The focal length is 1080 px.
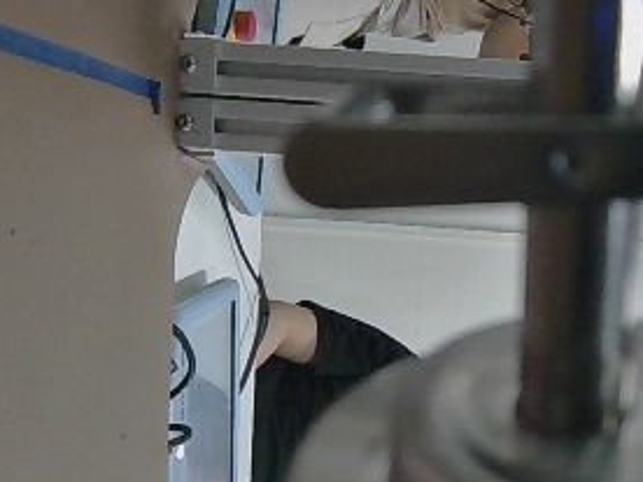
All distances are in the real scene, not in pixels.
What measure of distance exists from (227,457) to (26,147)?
0.713m

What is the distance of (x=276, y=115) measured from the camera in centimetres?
62.1

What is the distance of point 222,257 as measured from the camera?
3.838 ft

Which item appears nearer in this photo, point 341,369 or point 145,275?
point 145,275

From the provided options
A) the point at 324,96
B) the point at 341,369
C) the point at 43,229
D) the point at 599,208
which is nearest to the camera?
the point at 599,208

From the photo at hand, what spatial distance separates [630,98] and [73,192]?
0.395 m

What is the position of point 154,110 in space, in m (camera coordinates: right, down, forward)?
(-0.089, -0.070, 0.604)

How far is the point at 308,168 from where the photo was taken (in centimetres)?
16.0

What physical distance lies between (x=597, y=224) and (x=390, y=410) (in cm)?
4.7

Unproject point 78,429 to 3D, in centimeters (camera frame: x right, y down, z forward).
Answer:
(-11.6, 9.1, 52.7)

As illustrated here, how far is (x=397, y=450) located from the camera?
15.3 cm

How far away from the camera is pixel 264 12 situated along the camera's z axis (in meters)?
1.184

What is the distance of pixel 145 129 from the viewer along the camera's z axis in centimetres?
59.5

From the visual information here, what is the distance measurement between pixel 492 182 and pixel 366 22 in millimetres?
1508

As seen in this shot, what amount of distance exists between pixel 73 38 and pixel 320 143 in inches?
14.46

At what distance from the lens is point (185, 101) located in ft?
2.057

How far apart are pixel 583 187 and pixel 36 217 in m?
0.364

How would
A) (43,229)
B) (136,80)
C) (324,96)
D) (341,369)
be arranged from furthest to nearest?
(341,369)
(324,96)
(136,80)
(43,229)

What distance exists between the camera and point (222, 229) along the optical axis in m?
1.168

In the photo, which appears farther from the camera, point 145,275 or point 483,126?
point 145,275

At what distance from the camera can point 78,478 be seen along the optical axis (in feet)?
1.728

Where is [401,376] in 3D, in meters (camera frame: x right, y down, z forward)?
(0.013, 0.022, 0.172)

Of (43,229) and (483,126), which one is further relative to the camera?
(43,229)
